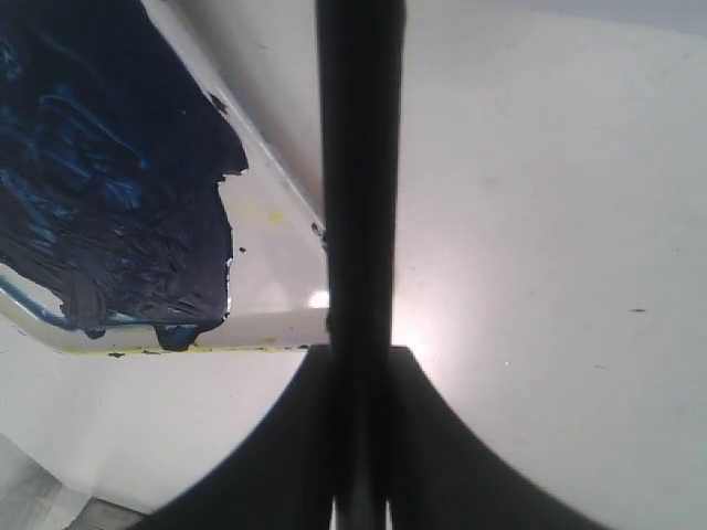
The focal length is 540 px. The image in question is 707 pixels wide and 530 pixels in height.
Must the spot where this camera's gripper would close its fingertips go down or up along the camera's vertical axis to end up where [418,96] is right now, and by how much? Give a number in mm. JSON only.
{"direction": "up", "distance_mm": 72}

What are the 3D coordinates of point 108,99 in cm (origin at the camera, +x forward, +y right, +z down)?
(18.6, -8.3, -4.8)

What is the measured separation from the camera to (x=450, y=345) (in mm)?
239

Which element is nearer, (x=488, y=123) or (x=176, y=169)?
(x=488, y=123)

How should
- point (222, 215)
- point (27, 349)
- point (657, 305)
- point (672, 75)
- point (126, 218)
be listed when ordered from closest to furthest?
point (672, 75) < point (657, 305) < point (222, 215) < point (126, 218) < point (27, 349)

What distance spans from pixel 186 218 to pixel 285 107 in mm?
79

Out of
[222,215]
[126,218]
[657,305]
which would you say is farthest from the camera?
[126,218]

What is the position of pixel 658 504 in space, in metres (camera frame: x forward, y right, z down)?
(0.289, 0.161, 0.139)

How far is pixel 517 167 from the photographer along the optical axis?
6.31 inches

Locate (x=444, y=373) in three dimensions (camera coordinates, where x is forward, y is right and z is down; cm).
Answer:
(25.9, 4.3, 6.3)

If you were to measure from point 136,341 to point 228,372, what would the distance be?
0.056m

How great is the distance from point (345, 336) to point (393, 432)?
0.098ft

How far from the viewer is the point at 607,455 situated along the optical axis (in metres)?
0.268

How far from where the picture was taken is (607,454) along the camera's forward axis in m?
0.268

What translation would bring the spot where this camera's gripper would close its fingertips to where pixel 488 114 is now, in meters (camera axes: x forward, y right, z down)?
(0.031, 0.036, -0.066)

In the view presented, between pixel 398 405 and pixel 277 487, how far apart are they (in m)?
0.027

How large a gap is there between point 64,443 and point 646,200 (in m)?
0.661

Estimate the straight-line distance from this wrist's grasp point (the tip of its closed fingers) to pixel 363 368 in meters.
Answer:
0.024

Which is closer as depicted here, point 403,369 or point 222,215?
point 403,369

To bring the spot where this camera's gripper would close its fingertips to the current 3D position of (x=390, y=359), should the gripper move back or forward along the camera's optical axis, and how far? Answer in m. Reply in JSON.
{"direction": "back", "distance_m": 0.020}

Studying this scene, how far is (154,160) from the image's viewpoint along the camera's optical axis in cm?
20.3

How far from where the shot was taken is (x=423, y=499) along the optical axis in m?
0.063

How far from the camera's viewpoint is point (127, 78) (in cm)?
17.6

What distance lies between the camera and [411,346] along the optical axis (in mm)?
249

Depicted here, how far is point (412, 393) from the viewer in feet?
0.288

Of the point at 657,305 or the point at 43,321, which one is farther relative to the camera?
the point at 43,321

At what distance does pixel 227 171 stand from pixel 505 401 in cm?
16.8
